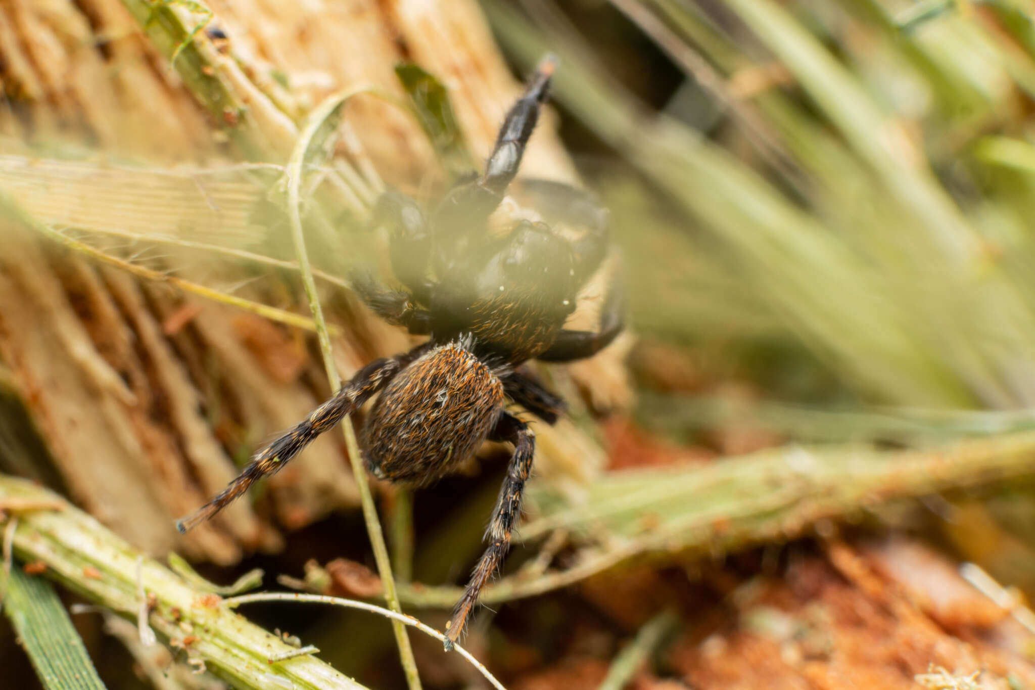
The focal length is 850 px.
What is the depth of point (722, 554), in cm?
1.7
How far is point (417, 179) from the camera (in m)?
0.018
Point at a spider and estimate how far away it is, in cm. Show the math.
Location: (467, 334)
Edge pixels: (446, 644), (554, 61)
Size in pixels = √((554 − 446)² + (644 − 61)²) = 593 px
Actual size ≈ 1.1 cm
Depth = focal length × actual size ÷ size in pixels = 850 × 1.1 ÷ 593 = 1.6 cm
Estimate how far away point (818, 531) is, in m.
0.018
